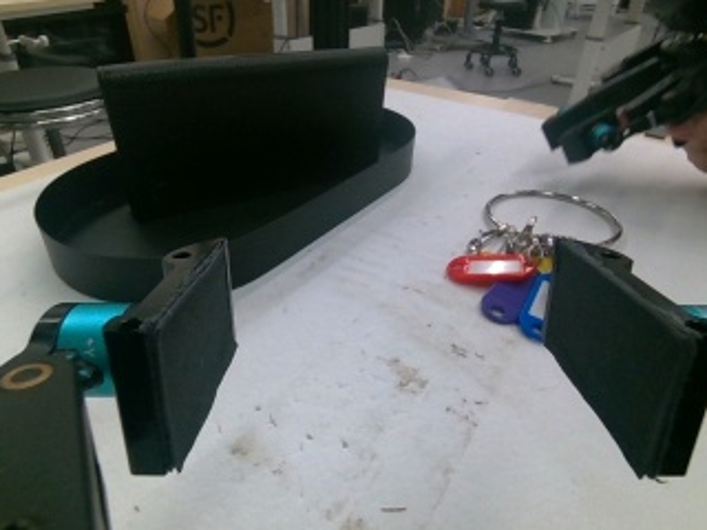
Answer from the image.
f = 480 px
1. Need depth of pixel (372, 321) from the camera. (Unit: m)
0.243 metres
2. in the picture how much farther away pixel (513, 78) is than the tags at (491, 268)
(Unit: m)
2.935 metres
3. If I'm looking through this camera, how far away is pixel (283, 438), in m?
0.186 metres
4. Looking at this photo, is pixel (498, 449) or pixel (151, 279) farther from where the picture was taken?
Pixel (151, 279)
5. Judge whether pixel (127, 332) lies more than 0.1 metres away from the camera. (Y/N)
N
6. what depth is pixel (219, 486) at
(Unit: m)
0.169 metres
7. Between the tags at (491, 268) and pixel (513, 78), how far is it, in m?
3.340 metres
